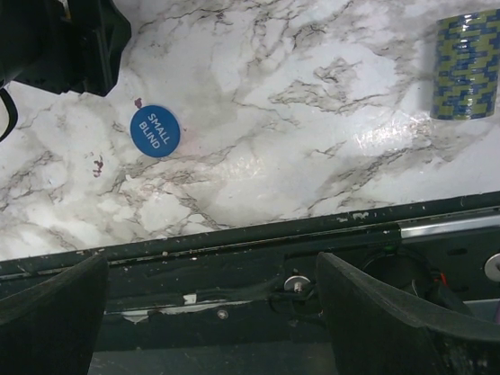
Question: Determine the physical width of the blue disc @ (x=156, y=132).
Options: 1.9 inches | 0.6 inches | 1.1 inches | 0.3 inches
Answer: 1.9 inches

